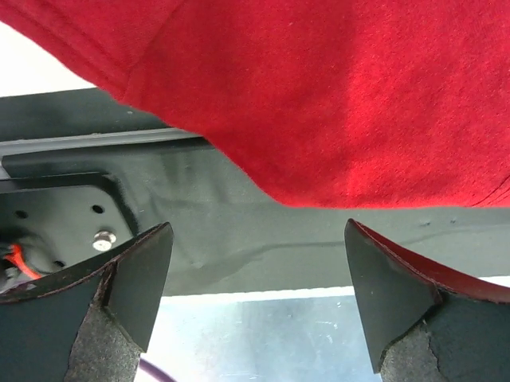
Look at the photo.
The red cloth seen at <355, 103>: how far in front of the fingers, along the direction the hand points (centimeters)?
2.8 cm.
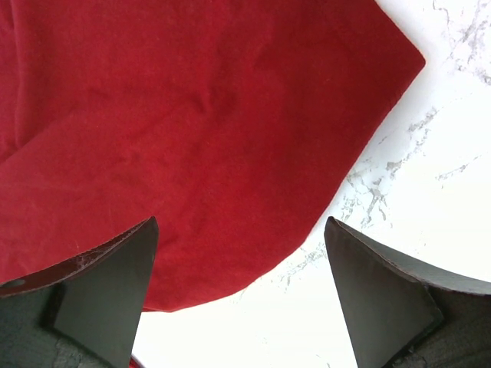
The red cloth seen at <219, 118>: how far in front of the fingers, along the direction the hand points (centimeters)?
8.3 cm.
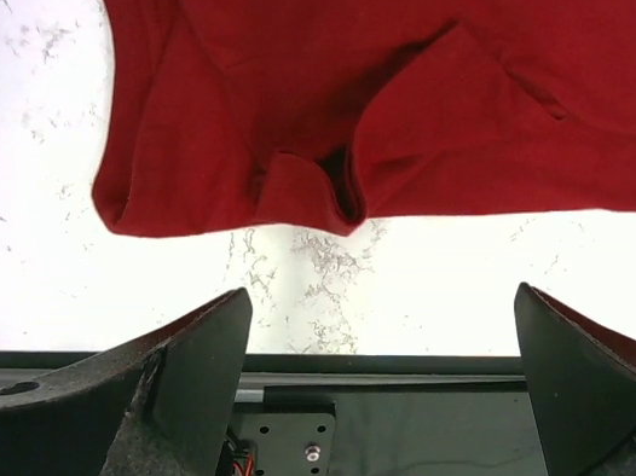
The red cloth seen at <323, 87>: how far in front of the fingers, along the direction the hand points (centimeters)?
14.4 cm.
